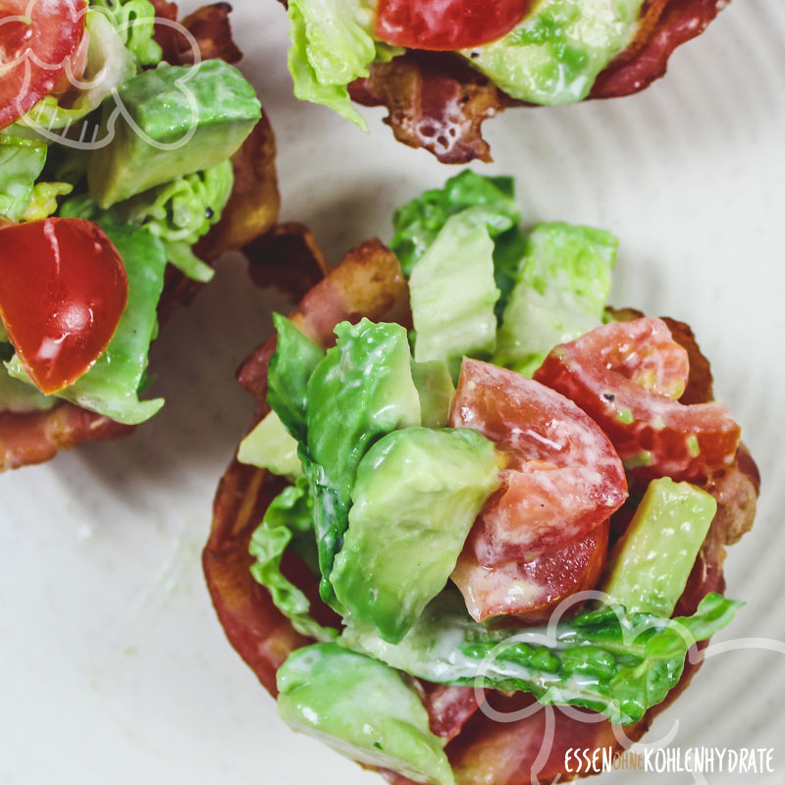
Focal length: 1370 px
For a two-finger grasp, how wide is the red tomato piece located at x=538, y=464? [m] 0.023 m
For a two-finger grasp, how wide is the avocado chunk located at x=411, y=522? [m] 0.017 m
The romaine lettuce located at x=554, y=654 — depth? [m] 0.201 m
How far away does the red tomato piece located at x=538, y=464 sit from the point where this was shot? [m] 0.196 m
